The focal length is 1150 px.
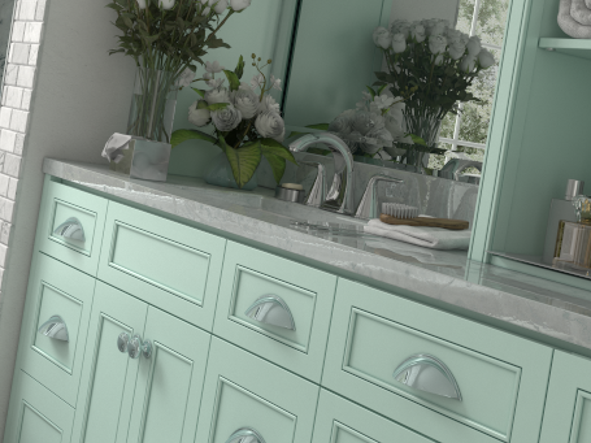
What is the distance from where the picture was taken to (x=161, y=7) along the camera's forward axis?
313cm

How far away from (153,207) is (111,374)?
457 mm

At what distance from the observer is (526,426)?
180 cm

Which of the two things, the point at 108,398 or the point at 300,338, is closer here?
the point at 300,338

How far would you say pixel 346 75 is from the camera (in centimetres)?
341

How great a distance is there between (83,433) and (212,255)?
74 cm

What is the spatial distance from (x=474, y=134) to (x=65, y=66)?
1230 millimetres

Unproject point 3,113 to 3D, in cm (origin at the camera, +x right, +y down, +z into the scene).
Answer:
(-90, -33, 348)

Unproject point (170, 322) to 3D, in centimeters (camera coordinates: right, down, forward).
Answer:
(-29, 24, 269)

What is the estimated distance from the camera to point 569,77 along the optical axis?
234cm

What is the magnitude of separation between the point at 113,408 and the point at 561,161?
127 centimetres

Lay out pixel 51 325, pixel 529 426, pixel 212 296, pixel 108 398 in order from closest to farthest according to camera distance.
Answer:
pixel 529 426 < pixel 212 296 < pixel 108 398 < pixel 51 325

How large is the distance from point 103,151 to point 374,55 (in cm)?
83

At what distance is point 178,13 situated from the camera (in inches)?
126

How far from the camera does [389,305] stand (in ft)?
6.81

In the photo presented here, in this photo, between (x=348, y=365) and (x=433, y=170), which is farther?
(x=433, y=170)

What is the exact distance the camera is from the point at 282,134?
3.39 meters

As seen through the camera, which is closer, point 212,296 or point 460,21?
point 212,296

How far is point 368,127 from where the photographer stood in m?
3.31

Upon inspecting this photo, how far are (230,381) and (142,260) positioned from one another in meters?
0.51

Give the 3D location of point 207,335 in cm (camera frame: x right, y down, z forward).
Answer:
(-20, 25, 256)

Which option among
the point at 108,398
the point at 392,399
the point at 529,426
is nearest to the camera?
the point at 529,426

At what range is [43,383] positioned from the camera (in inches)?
127
